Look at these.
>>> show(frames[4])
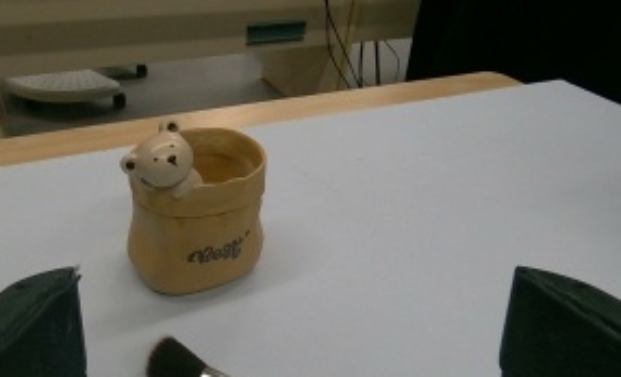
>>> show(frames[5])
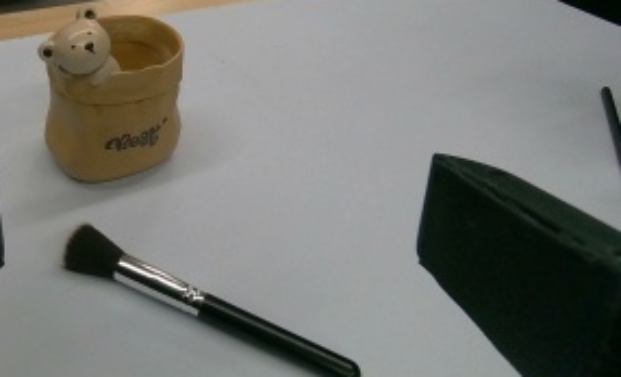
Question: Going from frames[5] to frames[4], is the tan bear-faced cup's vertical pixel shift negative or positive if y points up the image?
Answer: Negative

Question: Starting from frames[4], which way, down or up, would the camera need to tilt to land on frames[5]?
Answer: Down

